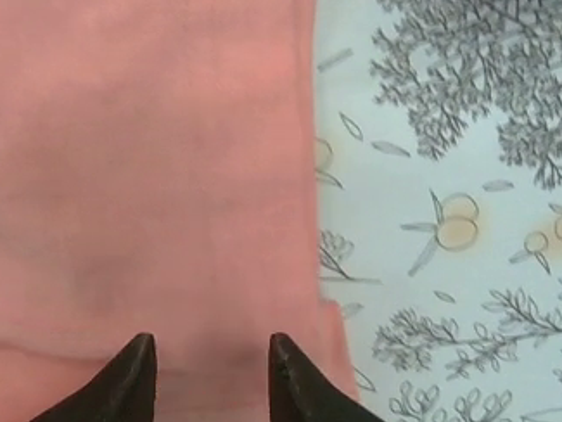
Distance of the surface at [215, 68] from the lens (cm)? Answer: It's about 16.8 cm away.
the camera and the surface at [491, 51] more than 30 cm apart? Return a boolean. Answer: False
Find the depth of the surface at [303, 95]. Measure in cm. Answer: It's roughly 17.2 cm from the lens.
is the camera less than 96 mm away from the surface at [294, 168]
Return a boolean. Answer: False
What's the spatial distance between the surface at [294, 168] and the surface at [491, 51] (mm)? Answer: About 57 mm apart.
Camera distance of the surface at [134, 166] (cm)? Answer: I'd say 16.9 cm.
